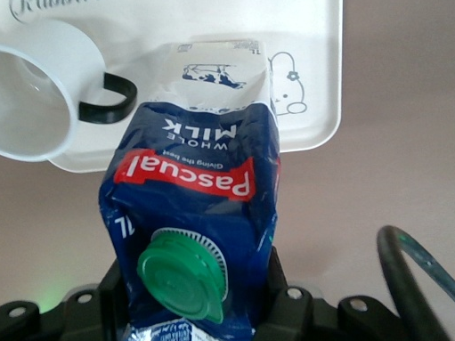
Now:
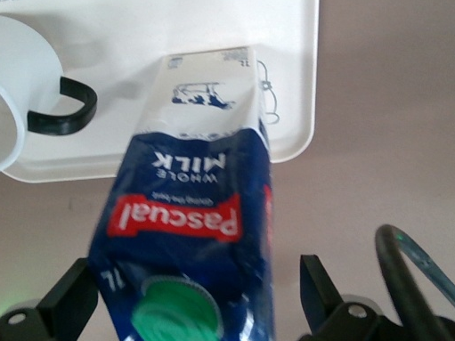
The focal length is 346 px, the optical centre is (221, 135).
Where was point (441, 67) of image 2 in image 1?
out of view
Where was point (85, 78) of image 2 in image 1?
[125, 73]
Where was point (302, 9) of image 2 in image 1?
[326, 1]
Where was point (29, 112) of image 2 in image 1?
[81, 103]
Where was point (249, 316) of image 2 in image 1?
moved
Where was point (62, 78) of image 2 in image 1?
[106, 74]
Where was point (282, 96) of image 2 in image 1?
[309, 86]
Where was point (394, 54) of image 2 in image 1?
[418, 42]
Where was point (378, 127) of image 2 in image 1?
[405, 115]
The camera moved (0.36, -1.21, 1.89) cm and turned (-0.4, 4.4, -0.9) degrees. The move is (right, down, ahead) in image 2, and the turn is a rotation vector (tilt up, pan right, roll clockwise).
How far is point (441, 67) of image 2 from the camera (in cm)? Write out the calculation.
Match in image 1: out of view, so can't triangulate
Depth by eye ≈ 28.8 cm
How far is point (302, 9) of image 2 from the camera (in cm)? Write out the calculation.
Match in image 1: (326, 1)
Lens distortion: small
Without the rotation = (326, 1) rotated by (0.4, -4.4, 0.9) degrees = (300, 2)
Disparity in y = 2 - 9 = -7 px, too small to triangulate
Depth by eye ≈ 25.8 cm
